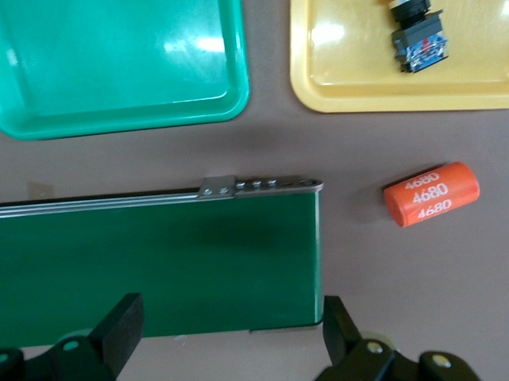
[request] Where should a robot be, right or left of the yellow tray located at (345, 67), to pull it away from the side edge of the picture it's nearest?
1: left
2: right
[reply] 1
[request] Compared with the spot now at the image centre, does the yellow tray located at (345, 67) slip out of the picture earlier or later when the camera turns left?
1: later
2: earlier
[reply] 2
